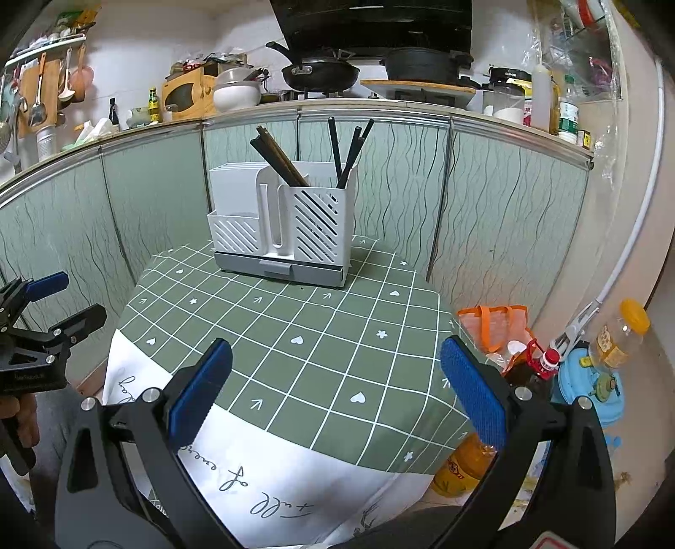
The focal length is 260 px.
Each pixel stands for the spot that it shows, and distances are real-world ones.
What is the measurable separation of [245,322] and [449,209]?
23.12 inches

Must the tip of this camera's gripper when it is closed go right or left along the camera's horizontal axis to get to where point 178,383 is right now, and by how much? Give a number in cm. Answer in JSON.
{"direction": "left", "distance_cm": 5.6}

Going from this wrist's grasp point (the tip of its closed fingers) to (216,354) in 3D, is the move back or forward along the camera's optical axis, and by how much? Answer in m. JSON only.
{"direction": "back", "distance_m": 0.035}

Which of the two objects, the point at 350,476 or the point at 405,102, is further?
the point at 405,102

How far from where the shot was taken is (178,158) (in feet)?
2.566

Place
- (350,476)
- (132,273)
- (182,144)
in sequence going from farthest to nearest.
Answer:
1. (182,144)
2. (132,273)
3. (350,476)

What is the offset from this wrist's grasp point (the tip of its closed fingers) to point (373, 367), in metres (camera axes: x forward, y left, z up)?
(0.157, -0.044, -0.078)

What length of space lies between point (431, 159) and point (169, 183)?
885 millimetres

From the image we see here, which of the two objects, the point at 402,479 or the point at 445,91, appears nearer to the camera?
the point at 402,479

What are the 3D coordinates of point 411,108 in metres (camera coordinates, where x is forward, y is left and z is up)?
(0.568, -0.201, 0.424)

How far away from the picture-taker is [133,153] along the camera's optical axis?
592 millimetres

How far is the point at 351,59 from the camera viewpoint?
0.983 m

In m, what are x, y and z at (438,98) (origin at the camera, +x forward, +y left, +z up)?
(0.756, -0.386, 0.639)

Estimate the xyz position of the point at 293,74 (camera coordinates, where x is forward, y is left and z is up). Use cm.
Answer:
(78.2, 15.9, 74.7)

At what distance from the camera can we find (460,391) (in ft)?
0.290

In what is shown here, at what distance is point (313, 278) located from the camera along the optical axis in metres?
0.409

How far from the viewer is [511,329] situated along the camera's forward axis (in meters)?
0.607

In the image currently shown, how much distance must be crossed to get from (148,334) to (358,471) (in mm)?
333

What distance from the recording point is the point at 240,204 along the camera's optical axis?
39.3 centimetres

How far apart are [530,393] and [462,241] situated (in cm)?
69.5

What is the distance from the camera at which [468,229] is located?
653mm

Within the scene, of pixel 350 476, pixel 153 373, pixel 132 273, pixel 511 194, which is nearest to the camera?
pixel 350 476

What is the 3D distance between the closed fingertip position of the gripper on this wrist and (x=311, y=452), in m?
0.151

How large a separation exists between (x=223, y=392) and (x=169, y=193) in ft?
2.768

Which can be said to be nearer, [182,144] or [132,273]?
[132,273]

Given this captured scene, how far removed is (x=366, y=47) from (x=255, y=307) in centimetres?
124.5

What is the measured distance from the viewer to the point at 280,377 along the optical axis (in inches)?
10.68
